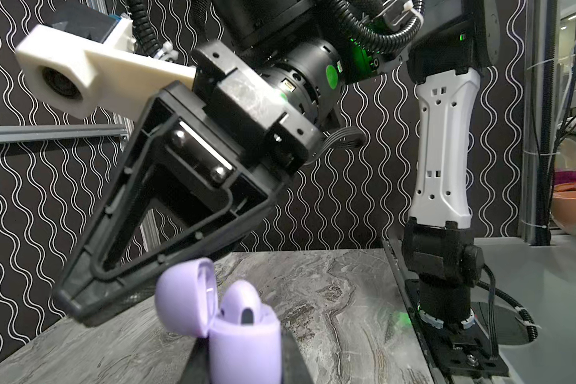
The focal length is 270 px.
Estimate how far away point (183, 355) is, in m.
0.43
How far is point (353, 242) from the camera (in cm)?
72.8
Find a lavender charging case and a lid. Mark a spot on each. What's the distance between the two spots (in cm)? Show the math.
Lavender charging case: pixel (246, 377), depth: about 6.6 cm
Lid: pixel (181, 299), depth: about 7.6 cm
Gap across the image: about 2.4 cm
Depth gap = 7.6 - 6.6 = 1.0 cm
Total distance = sqrt(gap across the image^2 + depth gap^2) = sqrt(2.4^2 + 1.0^2) = 2.6 cm
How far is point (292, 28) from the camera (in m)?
0.16
